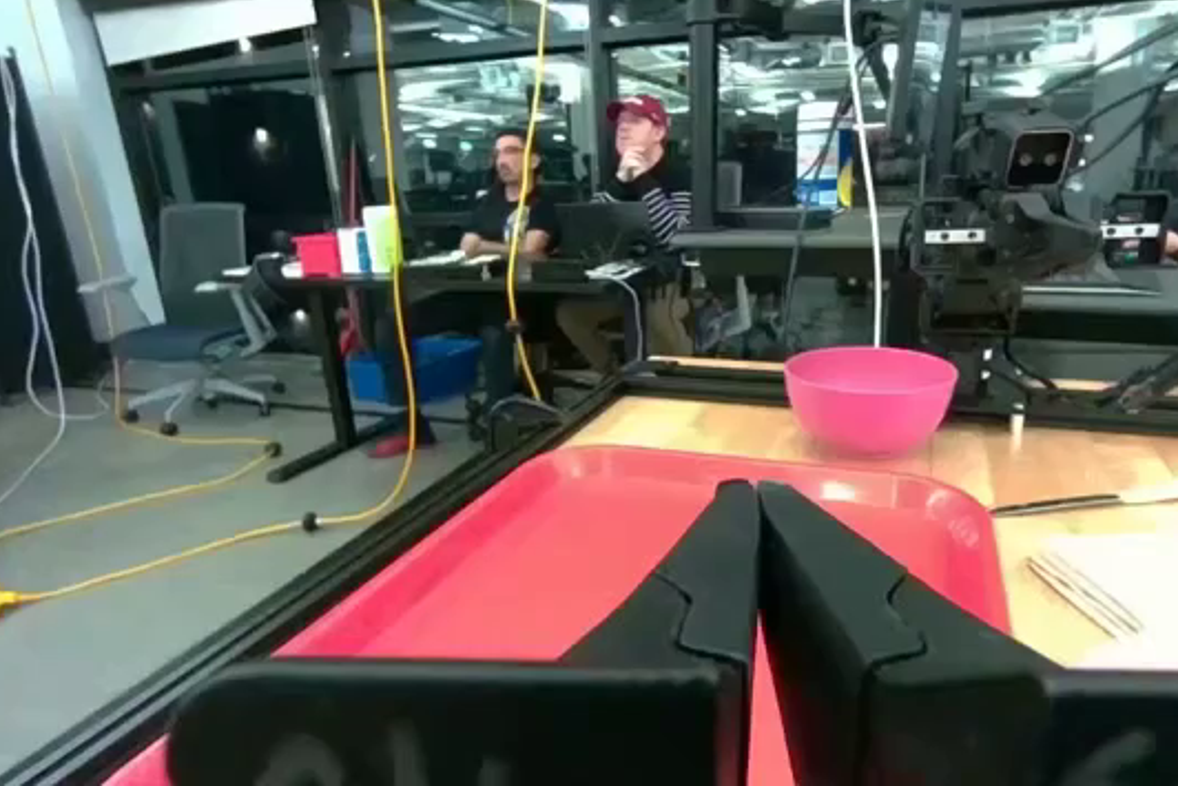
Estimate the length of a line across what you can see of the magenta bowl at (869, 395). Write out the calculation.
Actual size ≈ 13.1 cm
Edge pixels: (790, 397), (947, 405)
Size in pixels = √((947 − 790)² + (405 − 397)²) = 157 px
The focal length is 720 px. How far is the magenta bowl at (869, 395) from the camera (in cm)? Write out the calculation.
Distance from the camera = focal length × actual size / size in pixels = 720 × 13.1 / 157 = 60.1 cm
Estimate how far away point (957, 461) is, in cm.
63.2
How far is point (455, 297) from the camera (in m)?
2.715
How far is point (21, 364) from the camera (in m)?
3.802
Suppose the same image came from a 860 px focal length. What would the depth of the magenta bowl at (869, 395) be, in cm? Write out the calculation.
Distance from the camera = focal length × actual size / size in pixels = 860 × 13.1 / 157 = 71.8 cm
